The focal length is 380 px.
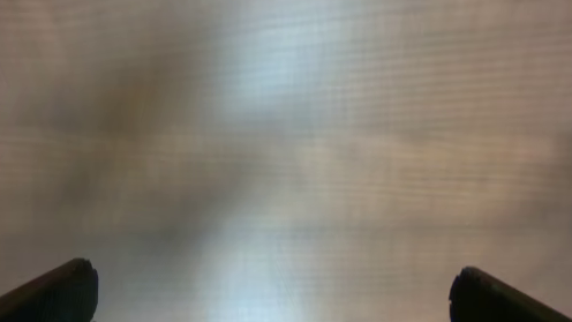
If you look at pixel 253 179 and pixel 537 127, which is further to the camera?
pixel 537 127

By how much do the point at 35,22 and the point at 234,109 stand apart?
0.141 m

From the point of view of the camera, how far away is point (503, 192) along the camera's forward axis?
0.327 meters

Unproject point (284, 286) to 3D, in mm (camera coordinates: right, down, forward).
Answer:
(-2, 102, 307)

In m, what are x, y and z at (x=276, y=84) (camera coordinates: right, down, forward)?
(-0.007, -0.056, 0.272)

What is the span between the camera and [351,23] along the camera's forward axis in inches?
10.73

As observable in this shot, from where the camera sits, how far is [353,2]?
0.885 feet

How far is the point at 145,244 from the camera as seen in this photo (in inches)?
10.94

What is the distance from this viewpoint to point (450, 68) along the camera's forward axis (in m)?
0.294

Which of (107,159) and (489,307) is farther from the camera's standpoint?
(107,159)

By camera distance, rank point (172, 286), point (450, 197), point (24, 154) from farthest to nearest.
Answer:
point (450, 197) → point (172, 286) → point (24, 154)

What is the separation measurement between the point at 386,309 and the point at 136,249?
0.703 ft

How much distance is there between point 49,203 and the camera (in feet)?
0.849

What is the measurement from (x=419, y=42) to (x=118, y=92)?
0.224 m

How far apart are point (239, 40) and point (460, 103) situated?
0.182 metres

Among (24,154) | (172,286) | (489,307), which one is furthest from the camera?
(172,286)

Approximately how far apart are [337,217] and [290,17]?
0.157 m

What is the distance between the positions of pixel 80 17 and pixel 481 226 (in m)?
0.353

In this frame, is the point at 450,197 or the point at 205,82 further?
the point at 450,197

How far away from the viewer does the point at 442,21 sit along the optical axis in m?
0.285

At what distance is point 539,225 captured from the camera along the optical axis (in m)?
0.341

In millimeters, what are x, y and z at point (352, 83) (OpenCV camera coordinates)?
(50, -58, 282)

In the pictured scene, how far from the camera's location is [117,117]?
10.07 inches
